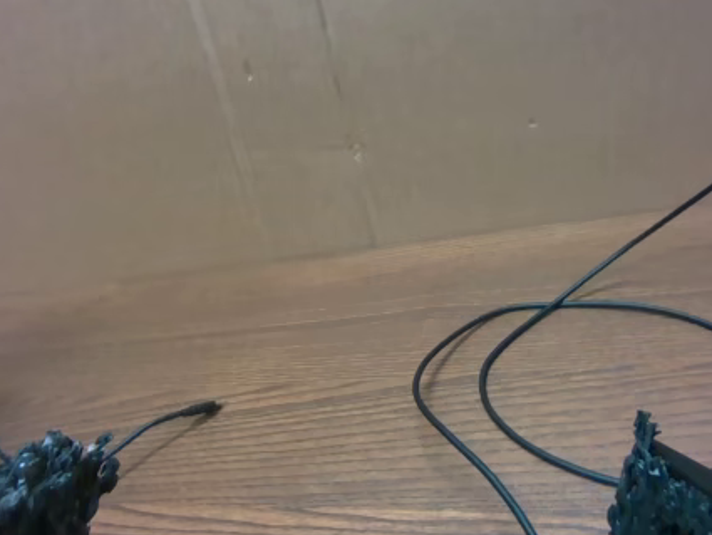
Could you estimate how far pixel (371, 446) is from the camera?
0.361 metres
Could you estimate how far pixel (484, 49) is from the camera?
0.540 metres
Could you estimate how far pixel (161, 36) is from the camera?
0.609 metres
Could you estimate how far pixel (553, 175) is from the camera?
0.577 metres
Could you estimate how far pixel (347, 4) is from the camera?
0.551 metres
